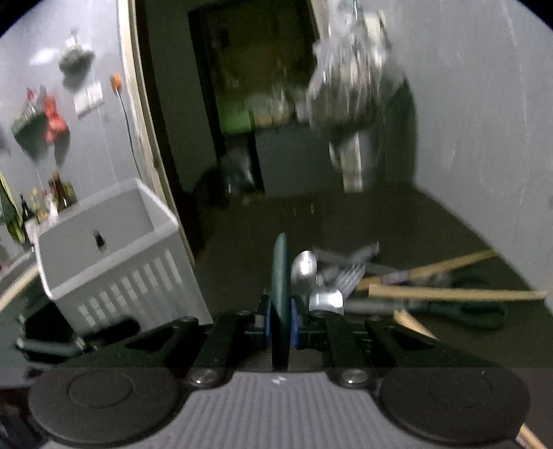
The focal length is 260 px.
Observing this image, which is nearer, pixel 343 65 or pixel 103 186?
pixel 343 65

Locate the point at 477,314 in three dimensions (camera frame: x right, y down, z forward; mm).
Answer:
(200, 75, 196)

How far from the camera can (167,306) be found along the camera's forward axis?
172mm

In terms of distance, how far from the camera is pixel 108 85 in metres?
0.692

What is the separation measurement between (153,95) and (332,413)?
3.671ft

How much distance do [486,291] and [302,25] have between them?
7.039 ft

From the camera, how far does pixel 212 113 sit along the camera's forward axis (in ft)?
5.954

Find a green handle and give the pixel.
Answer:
(279, 273)

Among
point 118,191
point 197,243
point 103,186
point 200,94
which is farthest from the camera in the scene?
point 200,94

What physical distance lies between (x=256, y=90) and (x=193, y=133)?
0.615 meters

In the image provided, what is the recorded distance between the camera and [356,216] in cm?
46.6

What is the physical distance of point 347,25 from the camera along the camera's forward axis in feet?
1.539

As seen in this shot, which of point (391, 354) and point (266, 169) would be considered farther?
point (266, 169)

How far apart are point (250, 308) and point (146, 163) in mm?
825

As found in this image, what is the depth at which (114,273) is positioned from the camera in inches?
5.39

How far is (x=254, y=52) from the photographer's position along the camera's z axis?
1.627 metres

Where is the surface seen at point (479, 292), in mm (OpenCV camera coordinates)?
(217, 57, 215)

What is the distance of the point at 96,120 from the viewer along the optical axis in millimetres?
756
